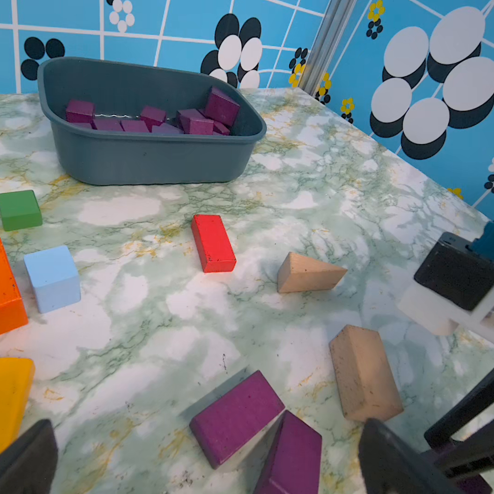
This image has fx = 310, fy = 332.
Query: If the engraved tan block @ (367, 385) were packed so it is in the same image column as the purple bar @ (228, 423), would that mean pushing it right?
Result: no
Query: To set a block down between the purple brick @ (286, 490) and the engraved tan block @ (367, 385) in the image, which side of the purple brick @ (286, 490) should it go on, right or left?
Result: right
Query: From the camera's perspective, should a hand pushing the purple brick @ (286, 490) sideways toward the gripper start on its left or right side?
Result: right
